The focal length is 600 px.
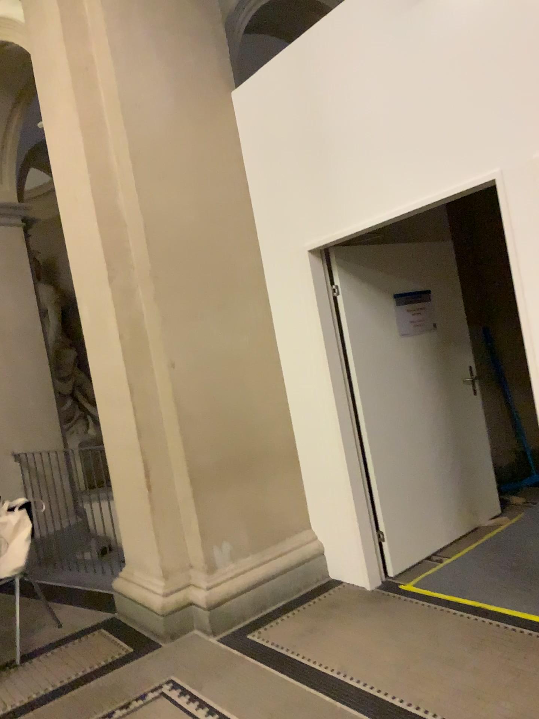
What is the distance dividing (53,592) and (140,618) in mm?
1083

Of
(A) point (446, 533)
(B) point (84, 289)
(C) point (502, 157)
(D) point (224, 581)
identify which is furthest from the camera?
(A) point (446, 533)

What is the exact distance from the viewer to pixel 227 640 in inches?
120

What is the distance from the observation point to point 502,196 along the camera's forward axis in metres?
2.47

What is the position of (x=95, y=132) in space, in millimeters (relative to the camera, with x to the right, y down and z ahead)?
(-1006, -1279, 3473)

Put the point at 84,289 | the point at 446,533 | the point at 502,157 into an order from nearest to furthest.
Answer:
1. the point at 502,157
2. the point at 84,289
3. the point at 446,533

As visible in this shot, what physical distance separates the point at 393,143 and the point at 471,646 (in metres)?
2.33

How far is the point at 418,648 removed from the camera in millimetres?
2676

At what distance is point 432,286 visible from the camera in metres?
4.20

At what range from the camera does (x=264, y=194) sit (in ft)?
12.1

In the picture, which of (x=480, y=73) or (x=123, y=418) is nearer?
(x=480, y=73)

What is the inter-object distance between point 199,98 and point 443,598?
320 centimetres

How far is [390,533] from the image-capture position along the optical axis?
3.67m

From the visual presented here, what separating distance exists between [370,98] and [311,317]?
1.22 meters

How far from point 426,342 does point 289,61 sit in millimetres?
1994

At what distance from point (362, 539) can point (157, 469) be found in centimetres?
128

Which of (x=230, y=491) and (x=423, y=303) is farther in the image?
(x=423, y=303)

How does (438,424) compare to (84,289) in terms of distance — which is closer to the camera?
(84,289)

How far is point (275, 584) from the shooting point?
11.7 feet

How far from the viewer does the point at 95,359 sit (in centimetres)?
359

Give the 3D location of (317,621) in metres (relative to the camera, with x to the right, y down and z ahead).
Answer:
(0.26, 1.40, 3.11)

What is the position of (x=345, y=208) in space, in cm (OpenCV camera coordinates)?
(41, -77, 318)

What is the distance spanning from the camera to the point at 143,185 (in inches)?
134
